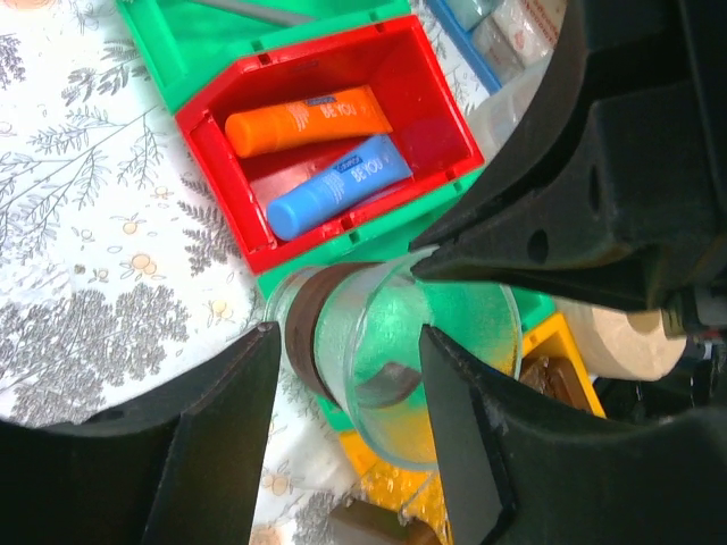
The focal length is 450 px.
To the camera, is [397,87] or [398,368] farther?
[397,87]

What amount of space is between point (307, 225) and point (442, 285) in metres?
0.119

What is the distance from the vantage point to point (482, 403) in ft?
0.269

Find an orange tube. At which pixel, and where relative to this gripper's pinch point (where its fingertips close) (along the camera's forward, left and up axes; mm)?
(304, 119), offset (159, 33, 127)

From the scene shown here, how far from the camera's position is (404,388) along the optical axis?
0.205 m

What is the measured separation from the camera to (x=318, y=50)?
0.284 metres

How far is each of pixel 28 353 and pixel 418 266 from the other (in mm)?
253

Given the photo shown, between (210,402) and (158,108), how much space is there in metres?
0.301

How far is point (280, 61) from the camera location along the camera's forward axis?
0.272 m

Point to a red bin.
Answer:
(217,126)

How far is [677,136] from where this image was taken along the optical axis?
0.062 metres

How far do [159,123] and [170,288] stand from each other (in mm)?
120

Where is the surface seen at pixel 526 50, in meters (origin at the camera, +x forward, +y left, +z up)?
(0.386, -0.150, 0.198)

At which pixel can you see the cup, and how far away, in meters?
(386, 342), 0.214 meters

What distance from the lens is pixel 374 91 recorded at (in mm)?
377

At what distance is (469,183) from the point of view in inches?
12.42

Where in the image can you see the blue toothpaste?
[339, 185]

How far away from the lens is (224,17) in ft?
1.124

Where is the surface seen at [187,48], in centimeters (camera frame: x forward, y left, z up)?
(32.9, 12.4, 17.0)

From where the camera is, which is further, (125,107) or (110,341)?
(125,107)

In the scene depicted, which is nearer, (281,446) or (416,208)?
(416,208)
